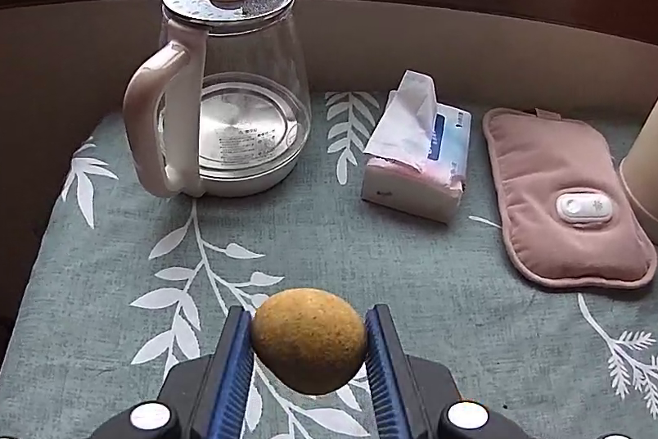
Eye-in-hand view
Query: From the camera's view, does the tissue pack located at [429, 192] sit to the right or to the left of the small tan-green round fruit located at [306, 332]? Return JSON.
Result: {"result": "right"}
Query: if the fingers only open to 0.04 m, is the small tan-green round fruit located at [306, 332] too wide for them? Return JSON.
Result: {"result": false}
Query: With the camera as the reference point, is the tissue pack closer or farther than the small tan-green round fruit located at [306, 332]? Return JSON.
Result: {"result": "farther"}
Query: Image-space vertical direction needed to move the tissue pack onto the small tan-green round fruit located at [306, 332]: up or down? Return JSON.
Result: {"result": "down"}
